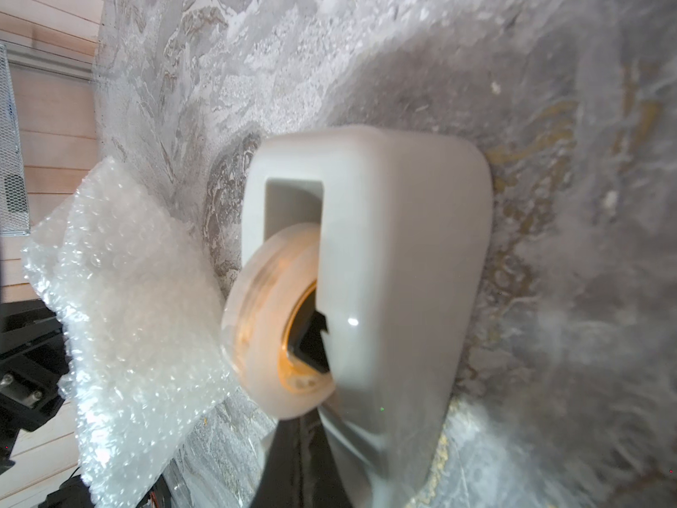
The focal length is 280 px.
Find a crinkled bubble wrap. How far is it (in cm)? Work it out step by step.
Location: (118, 269)
Edges: (91, 170), (171, 456)
Size in the image = sqrt((171 - 91)^2 + (456 - 170)^2) = 297 px
Real size: about 17.8 cm
Depth = focal length * real size / size in the image = 280 * 17.8 / 297 = 16.8 cm
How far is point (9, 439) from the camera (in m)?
0.18
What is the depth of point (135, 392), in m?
0.15
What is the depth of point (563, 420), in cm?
7.3
